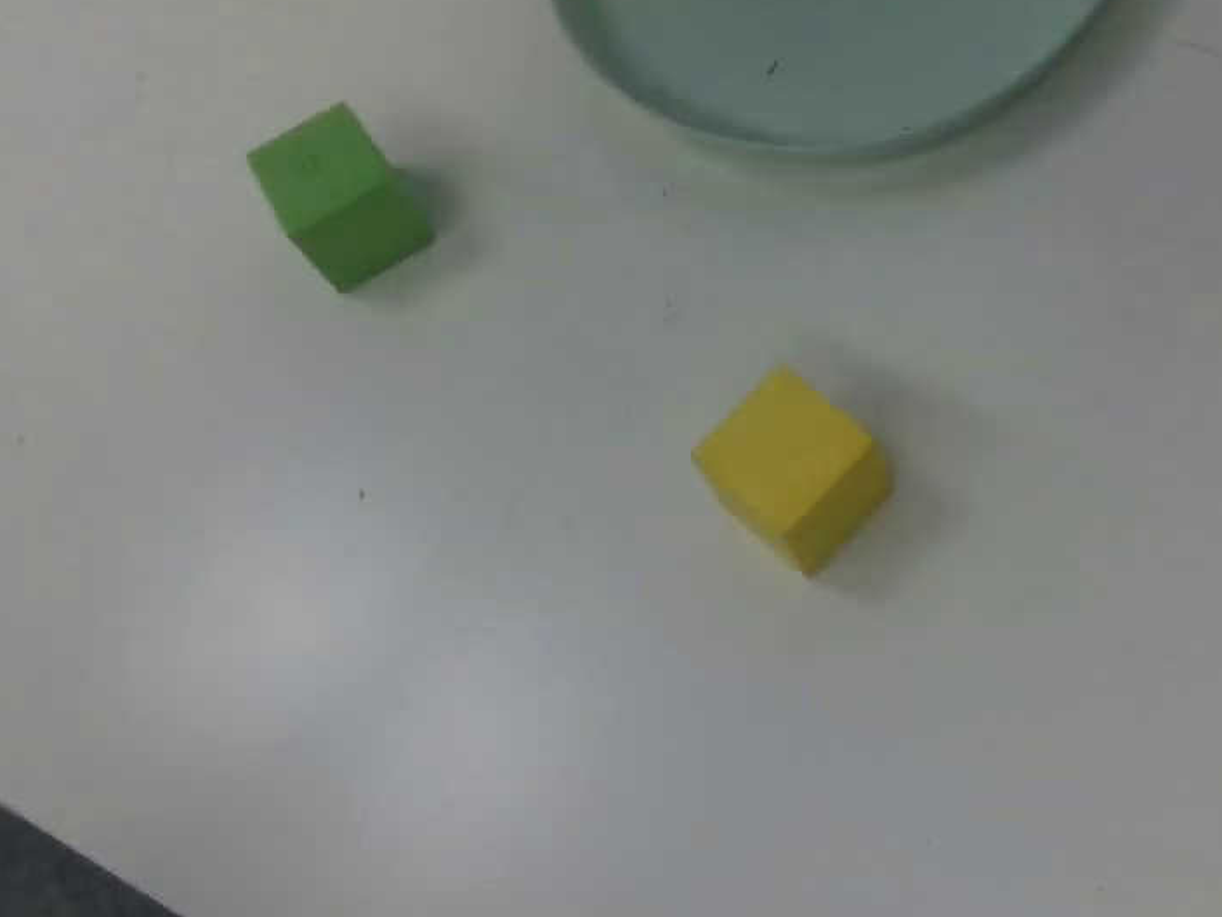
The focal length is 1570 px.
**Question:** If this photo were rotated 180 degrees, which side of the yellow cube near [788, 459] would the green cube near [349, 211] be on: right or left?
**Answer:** right

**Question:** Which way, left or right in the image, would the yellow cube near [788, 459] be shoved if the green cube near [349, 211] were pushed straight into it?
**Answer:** right

